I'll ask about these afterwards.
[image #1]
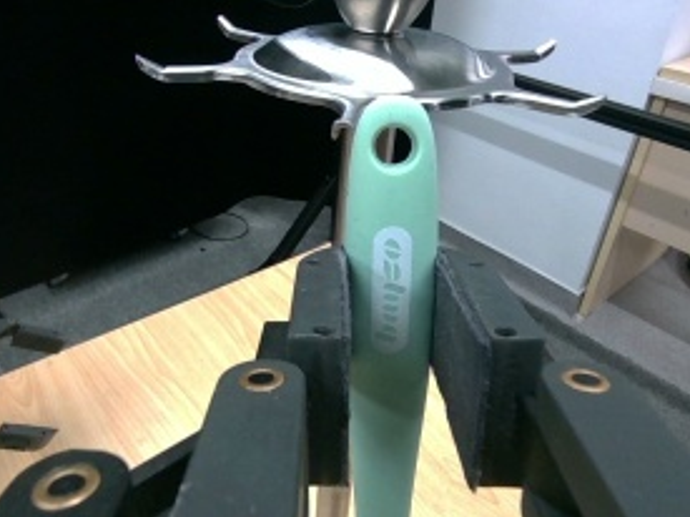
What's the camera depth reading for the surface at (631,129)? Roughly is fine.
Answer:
About 4 ft from the camera.
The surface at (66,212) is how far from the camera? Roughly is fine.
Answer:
5 ft, roughly.
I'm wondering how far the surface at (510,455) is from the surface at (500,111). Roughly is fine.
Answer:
Looks like 5 ft.
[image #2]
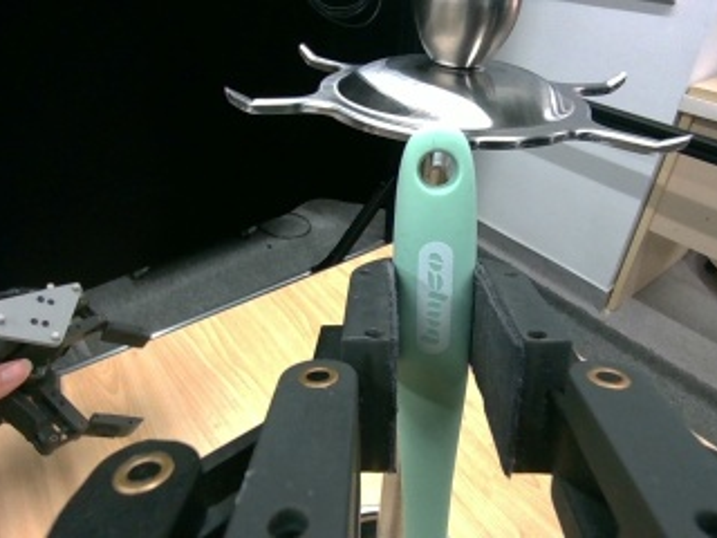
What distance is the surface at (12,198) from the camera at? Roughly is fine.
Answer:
The camera is 4 ft from the surface at (12,198).
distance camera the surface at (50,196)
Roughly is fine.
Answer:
5 ft, roughly.
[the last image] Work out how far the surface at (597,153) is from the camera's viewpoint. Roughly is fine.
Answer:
About 5 ft.
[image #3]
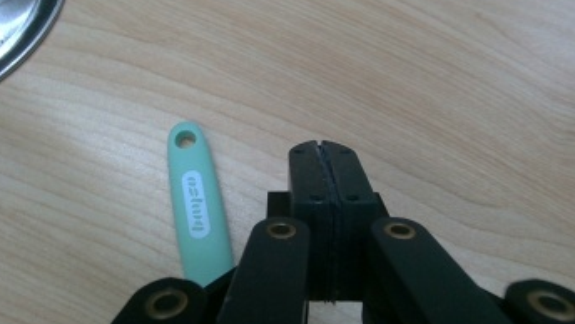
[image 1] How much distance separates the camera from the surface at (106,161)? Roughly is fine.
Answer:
Around 5 ft.
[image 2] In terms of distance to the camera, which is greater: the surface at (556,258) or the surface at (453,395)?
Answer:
The surface at (556,258), it's more distant.
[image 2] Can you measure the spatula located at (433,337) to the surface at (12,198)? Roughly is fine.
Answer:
Best guess: 5 ft.
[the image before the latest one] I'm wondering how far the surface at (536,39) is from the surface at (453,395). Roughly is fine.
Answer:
They're about 5 ft apart.
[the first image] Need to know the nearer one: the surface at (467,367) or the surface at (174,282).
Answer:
Closer: the surface at (467,367)
